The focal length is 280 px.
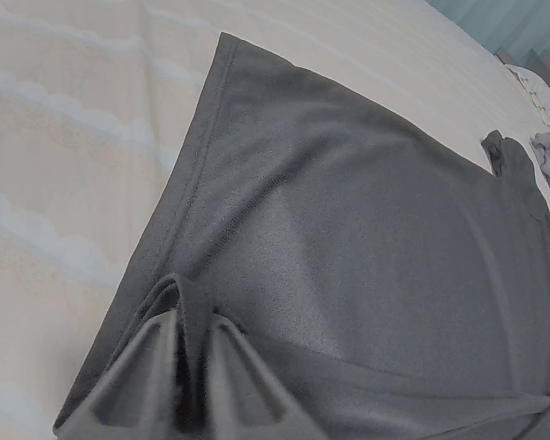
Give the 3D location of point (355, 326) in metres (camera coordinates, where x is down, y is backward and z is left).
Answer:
(0.061, -0.162, -0.047)

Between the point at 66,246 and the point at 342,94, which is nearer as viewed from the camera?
the point at 66,246

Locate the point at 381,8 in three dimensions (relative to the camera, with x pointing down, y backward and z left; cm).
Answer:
(-43.5, -50.7, -26.4)

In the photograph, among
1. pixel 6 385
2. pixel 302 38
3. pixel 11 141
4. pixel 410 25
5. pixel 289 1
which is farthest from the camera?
pixel 410 25

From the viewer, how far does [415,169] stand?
24.9cm

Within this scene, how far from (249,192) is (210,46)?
0.146m

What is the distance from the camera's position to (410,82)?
0.350m

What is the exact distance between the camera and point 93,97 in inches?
5.50

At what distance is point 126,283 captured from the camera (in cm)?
11.4

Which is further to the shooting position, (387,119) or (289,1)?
(289,1)

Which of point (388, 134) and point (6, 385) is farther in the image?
point (388, 134)

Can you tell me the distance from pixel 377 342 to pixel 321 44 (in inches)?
11.62

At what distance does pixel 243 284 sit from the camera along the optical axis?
140 mm

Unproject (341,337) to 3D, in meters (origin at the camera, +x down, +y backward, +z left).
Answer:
(0.065, -0.156, -0.039)

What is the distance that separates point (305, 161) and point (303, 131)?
26 mm

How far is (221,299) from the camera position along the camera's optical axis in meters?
0.132

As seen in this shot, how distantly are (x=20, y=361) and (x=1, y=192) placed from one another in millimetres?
86

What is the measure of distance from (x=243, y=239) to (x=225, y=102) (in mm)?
96

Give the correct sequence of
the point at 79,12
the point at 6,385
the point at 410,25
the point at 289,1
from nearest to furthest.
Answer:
the point at 6,385 < the point at 79,12 < the point at 289,1 < the point at 410,25

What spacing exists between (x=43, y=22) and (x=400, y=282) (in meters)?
0.344

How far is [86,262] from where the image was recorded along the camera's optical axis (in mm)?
111

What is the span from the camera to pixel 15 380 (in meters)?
0.079

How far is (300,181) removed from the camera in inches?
7.09
